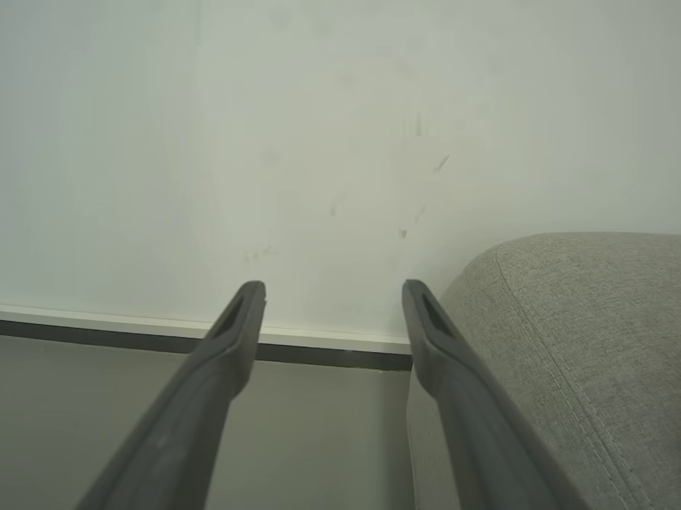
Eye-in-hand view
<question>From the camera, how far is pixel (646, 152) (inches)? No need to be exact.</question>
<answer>Roughly 14 inches.</answer>
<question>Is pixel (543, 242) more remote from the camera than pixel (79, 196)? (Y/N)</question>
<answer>N.</answer>
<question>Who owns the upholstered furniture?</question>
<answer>The photo can't tell us who owns it.</answer>
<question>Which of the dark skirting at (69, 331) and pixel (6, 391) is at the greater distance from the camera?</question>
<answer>The dark skirting at (69, 331).</answer>
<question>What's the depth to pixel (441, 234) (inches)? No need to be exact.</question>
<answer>Roughly 17 inches.</answer>
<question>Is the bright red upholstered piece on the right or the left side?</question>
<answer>It's on the right, but it's grey, not red.</answer>
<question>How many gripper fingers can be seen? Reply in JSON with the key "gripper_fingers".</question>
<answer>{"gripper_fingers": 2}</answer>
